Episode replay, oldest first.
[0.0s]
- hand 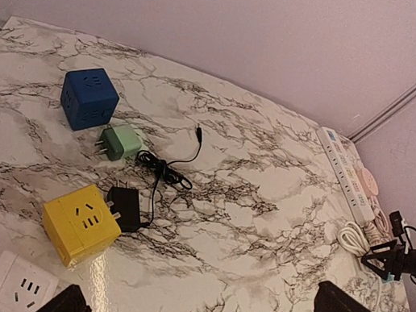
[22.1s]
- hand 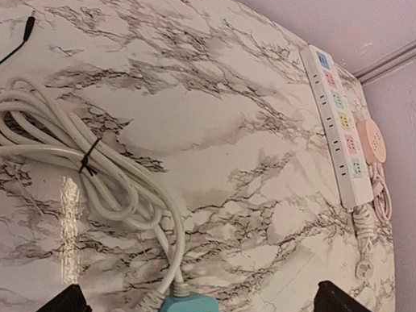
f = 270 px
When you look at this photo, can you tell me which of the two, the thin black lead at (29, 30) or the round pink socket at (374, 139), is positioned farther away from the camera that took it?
The round pink socket
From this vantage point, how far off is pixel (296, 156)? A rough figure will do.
Approximately 15 inches
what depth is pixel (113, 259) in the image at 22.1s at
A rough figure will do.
Approximately 8 inches
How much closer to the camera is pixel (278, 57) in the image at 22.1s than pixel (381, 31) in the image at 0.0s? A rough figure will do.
5 inches
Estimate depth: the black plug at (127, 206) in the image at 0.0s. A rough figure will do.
Approximately 12 inches
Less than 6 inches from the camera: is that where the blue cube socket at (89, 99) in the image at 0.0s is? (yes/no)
No
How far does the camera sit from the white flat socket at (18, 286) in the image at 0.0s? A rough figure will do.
Approximately 7 inches
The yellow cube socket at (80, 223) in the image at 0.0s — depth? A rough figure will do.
Approximately 9 inches
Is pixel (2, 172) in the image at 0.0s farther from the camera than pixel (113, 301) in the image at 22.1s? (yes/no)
Yes
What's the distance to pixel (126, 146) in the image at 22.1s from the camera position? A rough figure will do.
Approximately 9 inches
